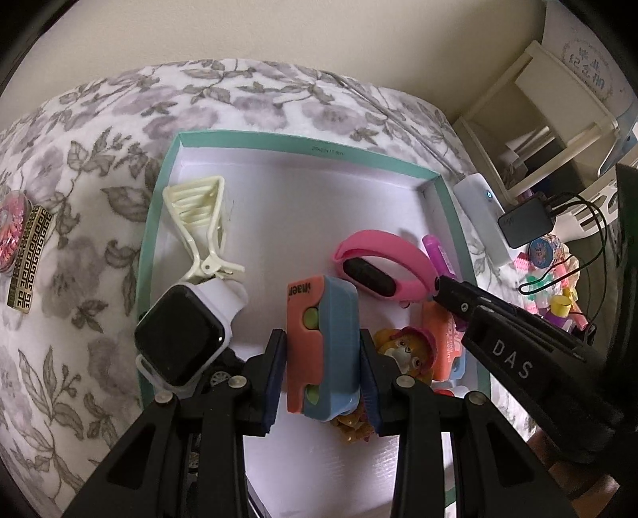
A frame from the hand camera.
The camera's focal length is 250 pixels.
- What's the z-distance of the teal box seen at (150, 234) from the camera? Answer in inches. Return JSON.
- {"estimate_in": 4.3}
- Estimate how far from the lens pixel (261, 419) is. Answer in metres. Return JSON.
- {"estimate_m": 0.065}
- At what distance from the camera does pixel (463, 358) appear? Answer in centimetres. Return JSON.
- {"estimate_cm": 15.8}
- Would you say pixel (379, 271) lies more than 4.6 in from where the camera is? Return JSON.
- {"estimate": true}
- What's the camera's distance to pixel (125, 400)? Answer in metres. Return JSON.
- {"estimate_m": 0.098}
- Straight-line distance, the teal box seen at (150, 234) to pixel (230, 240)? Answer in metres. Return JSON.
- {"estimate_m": 0.052}
